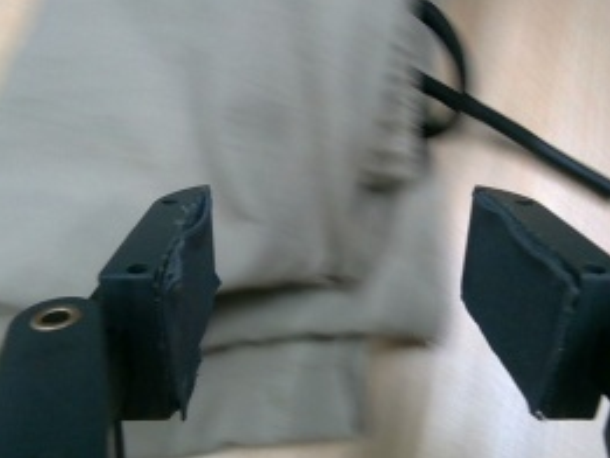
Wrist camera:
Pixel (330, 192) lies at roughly 6.1 inches from the camera.
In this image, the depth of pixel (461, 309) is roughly 5.8 inches.
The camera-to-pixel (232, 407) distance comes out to 5.5 inches.
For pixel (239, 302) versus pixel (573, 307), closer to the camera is pixel (573, 307).
